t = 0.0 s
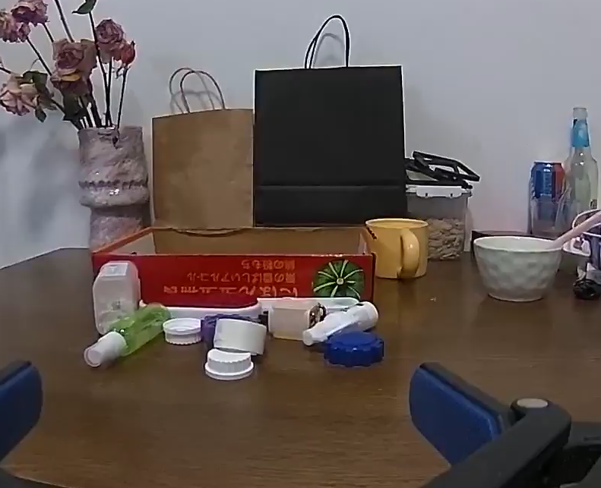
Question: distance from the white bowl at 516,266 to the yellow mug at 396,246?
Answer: A straight line from the white bowl at 516,266 to the yellow mug at 396,246 would be 19.8 centimetres long.

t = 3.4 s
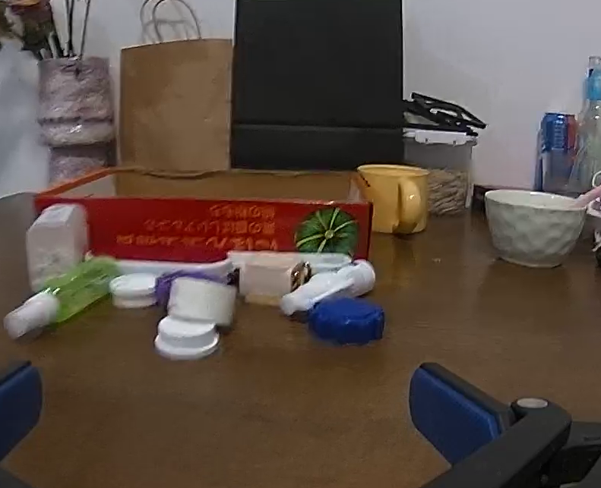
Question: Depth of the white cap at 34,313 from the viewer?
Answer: In camera coordinates, the white cap at 34,313 has a depth of 35.8 centimetres.

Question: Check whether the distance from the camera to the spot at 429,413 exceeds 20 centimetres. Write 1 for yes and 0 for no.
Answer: 0

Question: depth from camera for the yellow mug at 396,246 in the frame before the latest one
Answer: The camera's distance to the yellow mug at 396,246 in the frame before the latest one comes out to 80.7 centimetres.

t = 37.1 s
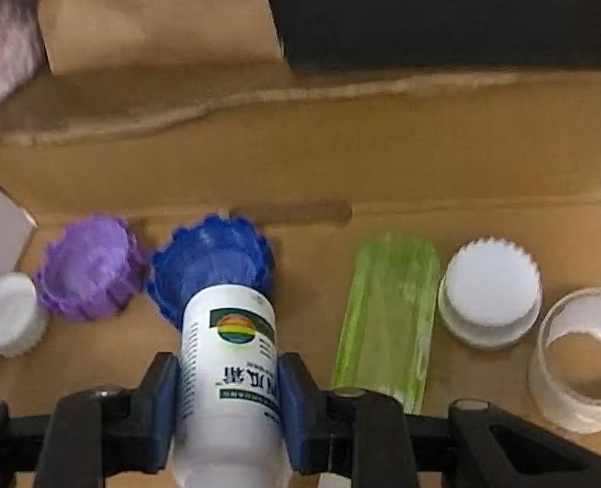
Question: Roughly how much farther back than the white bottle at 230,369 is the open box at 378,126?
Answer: Measured from the camera, the open box at 378,126 sits behind the white bottle at 230,369 by 8.6 centimetres.

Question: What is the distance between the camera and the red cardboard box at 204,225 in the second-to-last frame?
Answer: Looking through the camera, the red cardboard box at 204,225 in the second-to-last frame is about 51.7 centimetres away.

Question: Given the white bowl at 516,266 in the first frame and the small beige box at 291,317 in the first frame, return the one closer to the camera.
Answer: Depth-wise, of the white bowl at 516,266 in the first frame and the small beige box at 291,317 in the first frame, the nearer is the small beige box.

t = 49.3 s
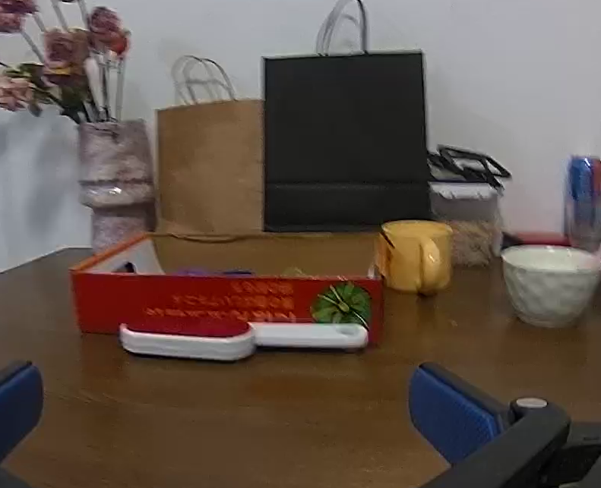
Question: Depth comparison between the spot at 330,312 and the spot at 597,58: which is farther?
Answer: In this photo, of the spot at 330,312 and the spot at 597,58, the more distant one is the spot at 597,58.

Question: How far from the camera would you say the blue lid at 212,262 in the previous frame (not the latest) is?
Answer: The camera's distance to the blue lid at 212,262 in the previous frame (not the latest) comes out to 23.3 centimetres.

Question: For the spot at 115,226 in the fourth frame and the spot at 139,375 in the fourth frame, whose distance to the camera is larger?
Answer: Of the spot at 115,226 in the fourth frame and the spot at 139,375 in the fourth frame, the more remote from the camera is the spot at 115,226 in the fourth frame.

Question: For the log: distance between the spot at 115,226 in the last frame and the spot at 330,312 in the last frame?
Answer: Measured point to point, the spot at 115,226 in the last frame and the spot at 330,312 in the last frame are 54.5 centimetres apart.

